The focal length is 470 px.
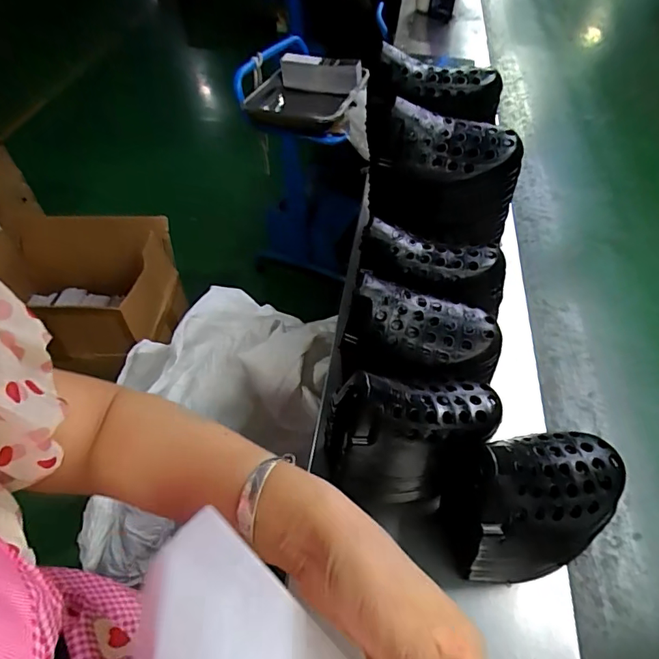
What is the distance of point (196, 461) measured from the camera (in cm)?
30.0

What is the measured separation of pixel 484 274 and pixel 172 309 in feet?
2.97

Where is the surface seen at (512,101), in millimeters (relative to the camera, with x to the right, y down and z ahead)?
(390, -485, 1009)

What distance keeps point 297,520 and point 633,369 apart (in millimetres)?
499

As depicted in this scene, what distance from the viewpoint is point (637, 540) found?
440mm

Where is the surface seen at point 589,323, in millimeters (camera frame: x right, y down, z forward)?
(337, -8, 615)

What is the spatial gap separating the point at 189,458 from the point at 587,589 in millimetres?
362

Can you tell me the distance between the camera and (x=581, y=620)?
15.55 inches

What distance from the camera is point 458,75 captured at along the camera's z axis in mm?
505

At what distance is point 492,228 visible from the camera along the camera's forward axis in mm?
546

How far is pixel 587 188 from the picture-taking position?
820 mm

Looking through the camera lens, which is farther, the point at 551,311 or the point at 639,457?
the point at 551,311

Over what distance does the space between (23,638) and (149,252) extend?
108.2cm

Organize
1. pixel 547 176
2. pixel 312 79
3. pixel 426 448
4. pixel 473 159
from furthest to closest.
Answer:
pixel 312 79 > pixel 547 176 > pixel 473 159 > pixel 426 448

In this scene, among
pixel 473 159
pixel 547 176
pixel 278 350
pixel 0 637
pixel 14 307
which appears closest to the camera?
pixel 0 637

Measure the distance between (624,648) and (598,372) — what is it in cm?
28.8

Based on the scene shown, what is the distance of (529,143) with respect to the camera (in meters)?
0.92

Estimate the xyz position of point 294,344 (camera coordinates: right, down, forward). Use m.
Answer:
(-0.052, 0.023, 0.698)

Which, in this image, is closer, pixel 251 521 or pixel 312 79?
pixel 251 521

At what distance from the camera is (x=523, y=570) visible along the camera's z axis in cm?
39.2

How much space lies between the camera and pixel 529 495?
35.3cm

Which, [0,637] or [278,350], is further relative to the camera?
[278,350]

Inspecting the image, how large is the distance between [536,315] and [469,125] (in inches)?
10.31
